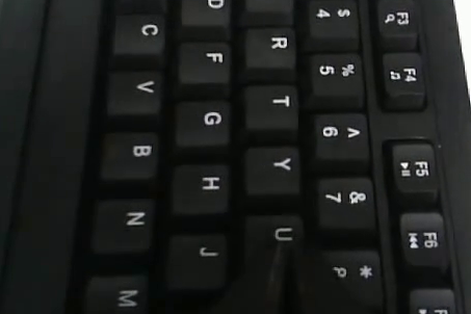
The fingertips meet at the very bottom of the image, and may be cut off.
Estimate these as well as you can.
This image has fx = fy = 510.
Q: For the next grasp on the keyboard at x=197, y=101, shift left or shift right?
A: left
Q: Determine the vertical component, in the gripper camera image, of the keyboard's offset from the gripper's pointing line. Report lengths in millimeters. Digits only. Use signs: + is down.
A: -38
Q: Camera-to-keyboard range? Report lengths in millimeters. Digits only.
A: 146
